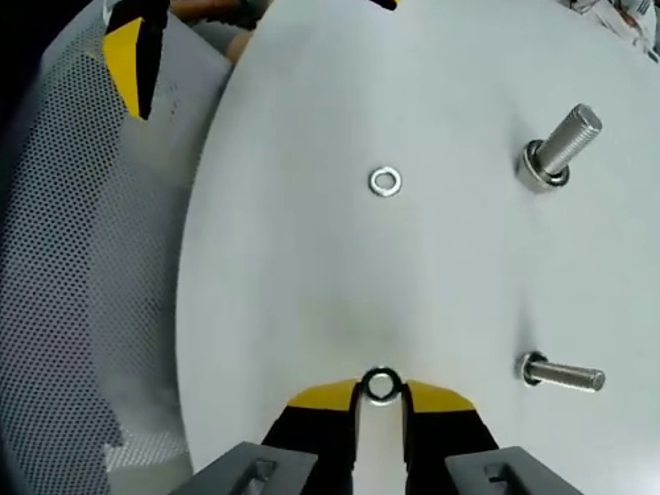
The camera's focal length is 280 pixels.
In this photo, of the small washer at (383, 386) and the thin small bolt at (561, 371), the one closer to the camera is the thin small bolt.
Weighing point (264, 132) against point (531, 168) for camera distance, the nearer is point (531, 168).
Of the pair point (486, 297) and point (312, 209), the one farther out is point (312, 209).
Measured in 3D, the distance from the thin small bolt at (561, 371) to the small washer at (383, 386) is 3.4 inches.
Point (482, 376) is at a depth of 4.6 inches.
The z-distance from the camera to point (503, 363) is 4.6 inches.
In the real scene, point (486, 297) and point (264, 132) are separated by 6.8 inches, point to point.
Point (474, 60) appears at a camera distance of 6.9 inches.
